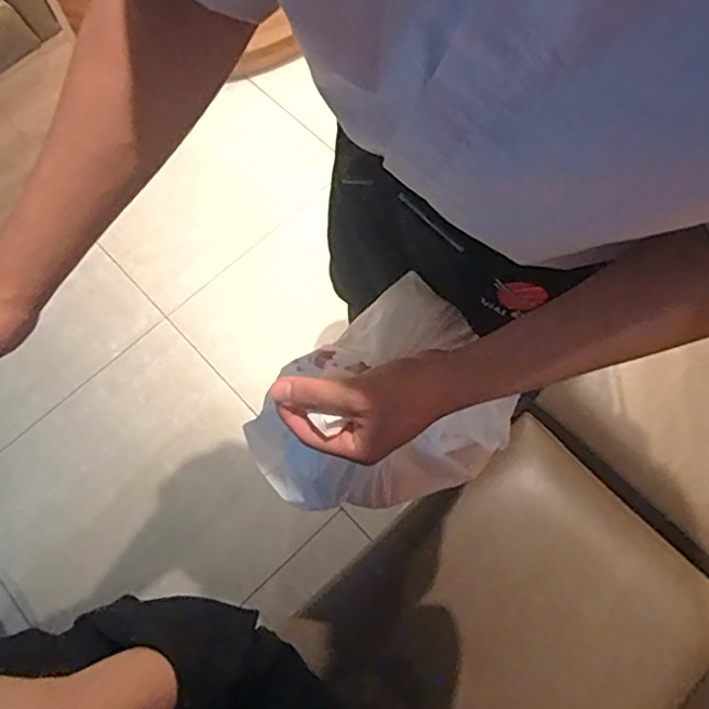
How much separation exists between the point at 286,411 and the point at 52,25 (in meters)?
1.24

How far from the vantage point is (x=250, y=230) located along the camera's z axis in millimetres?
1493

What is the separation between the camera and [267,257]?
1.49m

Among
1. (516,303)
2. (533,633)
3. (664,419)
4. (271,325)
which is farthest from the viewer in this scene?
(271,325)

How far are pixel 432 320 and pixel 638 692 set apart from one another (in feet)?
1.79

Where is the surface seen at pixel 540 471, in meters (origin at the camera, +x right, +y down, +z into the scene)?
(0.249, 0.157, 0.816)

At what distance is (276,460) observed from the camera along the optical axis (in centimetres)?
63.7

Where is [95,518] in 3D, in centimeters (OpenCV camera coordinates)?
(-54.7, 34.6, 126.4)

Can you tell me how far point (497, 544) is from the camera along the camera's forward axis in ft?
2.58

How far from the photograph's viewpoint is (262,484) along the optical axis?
1291 millimetres

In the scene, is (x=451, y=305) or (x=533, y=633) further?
(x=533, y=633)

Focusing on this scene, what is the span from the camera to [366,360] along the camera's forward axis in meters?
0.48

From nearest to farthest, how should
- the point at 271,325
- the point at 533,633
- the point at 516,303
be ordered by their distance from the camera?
the point at 516,303, the point at 533,633, the point at 271,325

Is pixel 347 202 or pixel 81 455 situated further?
pixel 81 455

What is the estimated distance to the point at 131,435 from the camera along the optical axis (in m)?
1.34

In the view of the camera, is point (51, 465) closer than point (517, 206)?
No

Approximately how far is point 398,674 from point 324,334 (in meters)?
0.82

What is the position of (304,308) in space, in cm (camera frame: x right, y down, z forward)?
(-12.0, -10.9, 143.9)

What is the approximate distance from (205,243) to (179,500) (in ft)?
2.03

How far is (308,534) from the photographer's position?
1257 millimetres

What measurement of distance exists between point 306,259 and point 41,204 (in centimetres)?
111.0

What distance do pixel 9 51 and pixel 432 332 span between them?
1195 mm

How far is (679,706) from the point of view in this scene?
0.72m
